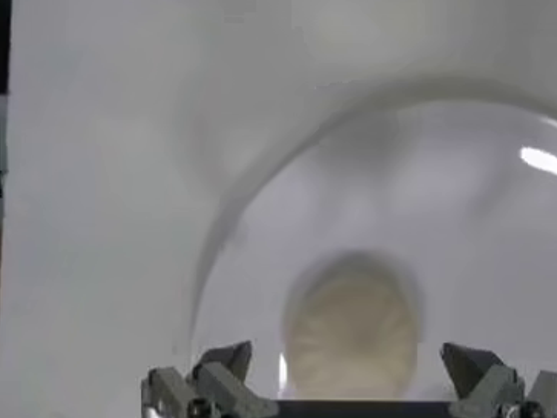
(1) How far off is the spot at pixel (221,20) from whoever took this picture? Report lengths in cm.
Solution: about 31 cm
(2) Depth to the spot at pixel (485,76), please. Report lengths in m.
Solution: about 0.30 m
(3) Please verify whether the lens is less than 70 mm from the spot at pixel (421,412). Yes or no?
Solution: no
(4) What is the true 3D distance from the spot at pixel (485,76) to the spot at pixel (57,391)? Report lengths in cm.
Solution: about 32 cm
